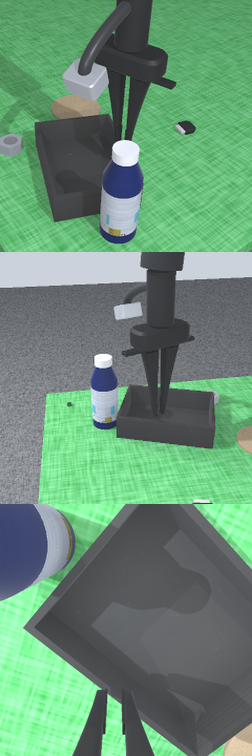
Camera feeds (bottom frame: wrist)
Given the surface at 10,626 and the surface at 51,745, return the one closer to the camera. the surface at 10,626
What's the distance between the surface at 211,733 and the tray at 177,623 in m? 0.090 m
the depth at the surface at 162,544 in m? 0.178 m
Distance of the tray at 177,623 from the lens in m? 0.199 m
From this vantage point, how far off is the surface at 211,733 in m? 0.198 m
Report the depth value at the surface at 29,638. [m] 0.201 m
